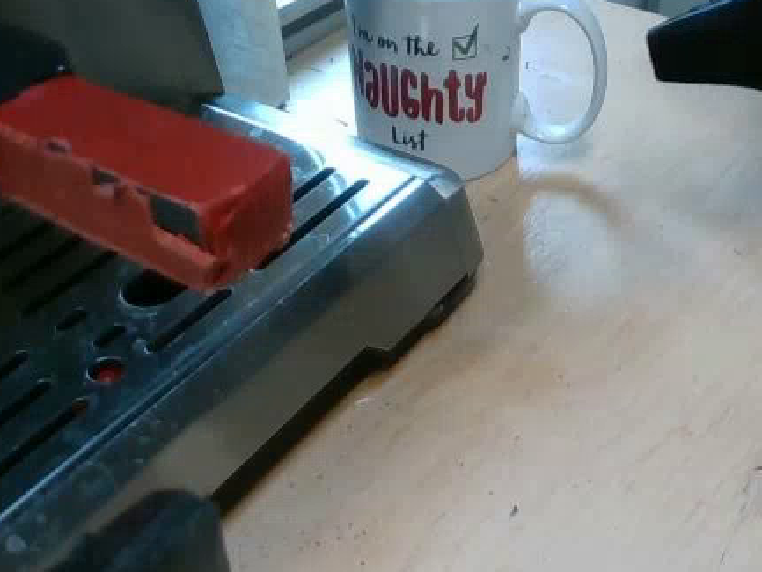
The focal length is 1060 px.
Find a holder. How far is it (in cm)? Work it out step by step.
Position in the image: (136, 175)
Edges: (108, 248), (161, 108)
Size in the image = √((161 - 108)² + (248 - 108)²) = 150 px
Physical size ≈ 2.4 cm
Depth = focal length · physical size / size in the image = 1060 · 2.4 / 150 = 17.0 cm
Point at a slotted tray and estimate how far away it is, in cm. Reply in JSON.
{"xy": [65, 386], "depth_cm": 32.2}
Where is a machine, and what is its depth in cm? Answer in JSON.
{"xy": [338, 289], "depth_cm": 37.0}
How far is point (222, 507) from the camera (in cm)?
35.8
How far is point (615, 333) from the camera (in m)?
0.435
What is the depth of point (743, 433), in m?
0.393
